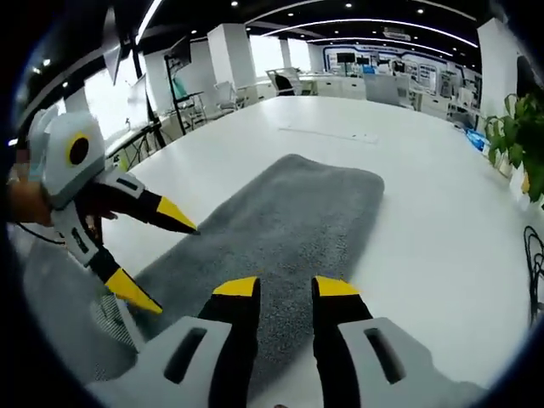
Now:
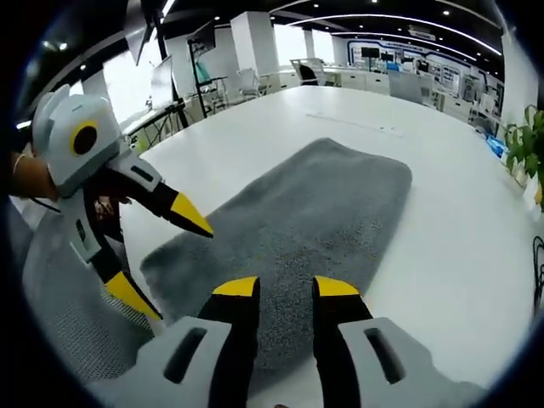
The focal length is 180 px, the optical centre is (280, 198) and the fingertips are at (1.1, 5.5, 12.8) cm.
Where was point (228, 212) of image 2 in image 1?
[198, 236]
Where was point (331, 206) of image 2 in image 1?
[301, 223]
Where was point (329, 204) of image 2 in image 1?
[299, 221]
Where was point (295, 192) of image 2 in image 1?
[262, 212]
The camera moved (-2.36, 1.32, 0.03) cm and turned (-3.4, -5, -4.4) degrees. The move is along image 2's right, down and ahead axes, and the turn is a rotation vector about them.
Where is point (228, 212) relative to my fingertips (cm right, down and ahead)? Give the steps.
Same point in image 1: (198, 236)
Lens distortion: too large to triangulate
Estimated depth ≈ 21.6 cm
Right of the camera ≈ -6.5 cm
Down from the camera ≈ 1.6 cm
From the fingertips = (right, down, depth) − fingertips = (-6.5, 1.6, 21.6) − (1.1, 5.5, 12.8) = (-7.6, -3.9, 8.8) cm
Between the fingers? no
